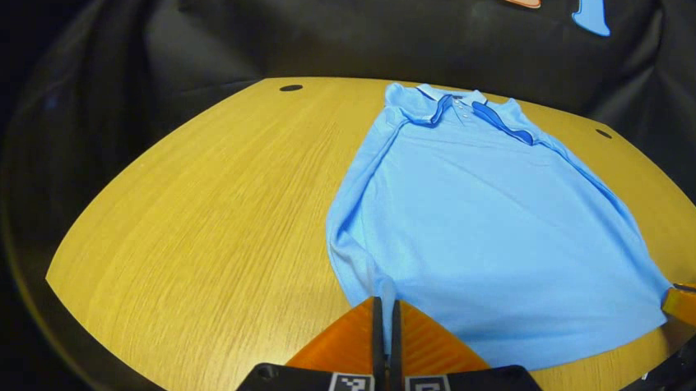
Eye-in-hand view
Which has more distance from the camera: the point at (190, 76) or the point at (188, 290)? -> The point at (190, 76).
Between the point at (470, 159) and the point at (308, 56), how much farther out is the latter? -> 317 millimetres.
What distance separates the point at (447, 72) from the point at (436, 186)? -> 496 millimetres.
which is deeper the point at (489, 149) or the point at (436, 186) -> The point at (489, 149).
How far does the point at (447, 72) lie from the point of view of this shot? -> 573 millimetres.
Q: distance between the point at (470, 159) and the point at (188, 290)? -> 339 millimetres.
